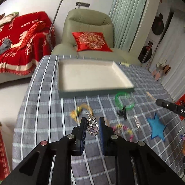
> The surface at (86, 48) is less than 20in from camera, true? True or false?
False
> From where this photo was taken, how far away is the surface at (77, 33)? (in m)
Approx. 0.904m
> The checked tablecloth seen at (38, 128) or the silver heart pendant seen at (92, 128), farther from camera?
The checked tablecloth
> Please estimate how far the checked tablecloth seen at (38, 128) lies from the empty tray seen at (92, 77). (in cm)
Approx. 27.4cm
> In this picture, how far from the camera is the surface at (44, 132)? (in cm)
Approx. 17.7cm
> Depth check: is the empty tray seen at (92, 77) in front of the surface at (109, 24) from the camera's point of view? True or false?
True
